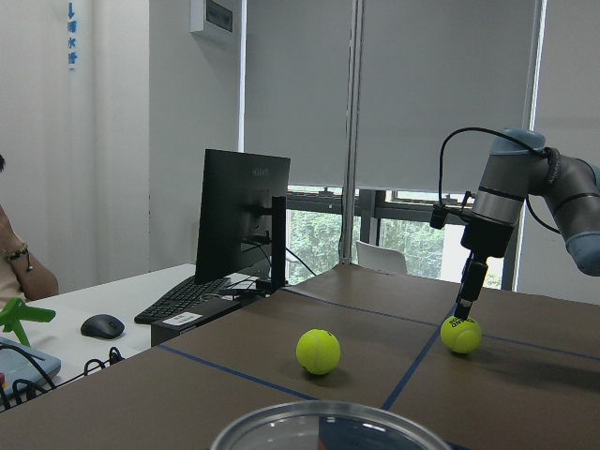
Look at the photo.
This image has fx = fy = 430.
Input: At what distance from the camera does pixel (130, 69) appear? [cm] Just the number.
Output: 224.3
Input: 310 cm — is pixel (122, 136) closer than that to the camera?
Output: Yes
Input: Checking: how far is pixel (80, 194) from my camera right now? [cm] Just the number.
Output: 234.5
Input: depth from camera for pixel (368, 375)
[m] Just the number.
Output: 0.677
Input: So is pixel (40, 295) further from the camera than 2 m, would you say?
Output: No
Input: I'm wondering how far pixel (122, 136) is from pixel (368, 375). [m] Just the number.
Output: 2.070
